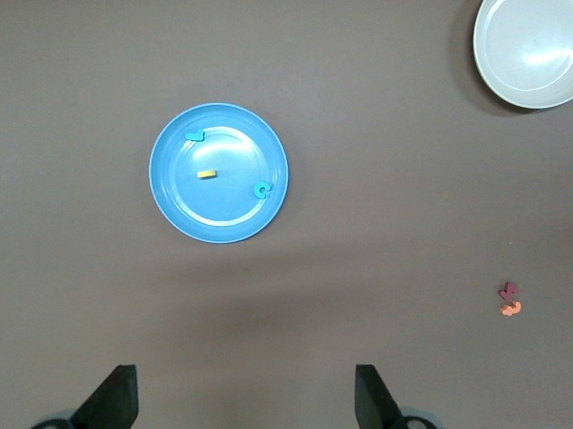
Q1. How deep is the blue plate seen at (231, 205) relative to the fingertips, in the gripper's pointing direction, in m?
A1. about 0.391 m

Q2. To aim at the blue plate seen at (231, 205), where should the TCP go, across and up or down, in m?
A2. left: 0.049 m and up: 0.069 m

